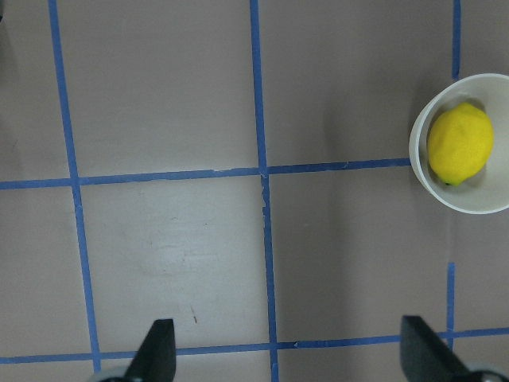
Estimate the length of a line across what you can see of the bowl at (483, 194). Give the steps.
True size ≈ 14.0 cm
Edge pixels: (458, 81), (458, 210)
Size in pixels = 210 − 81 = 129 px
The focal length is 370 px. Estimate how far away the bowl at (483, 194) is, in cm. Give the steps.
Distance from the camera = focal length × true size / size in pixels = 370 × 14.0 / 129 = 40.2 cm
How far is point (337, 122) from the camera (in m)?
0.462
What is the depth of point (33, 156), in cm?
46.6
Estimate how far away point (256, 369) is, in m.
0.508
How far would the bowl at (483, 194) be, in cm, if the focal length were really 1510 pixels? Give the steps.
Distance from the camera = focal length × true size / size in pixels = 1510 × 14.0 / 129 = 163.9 cm
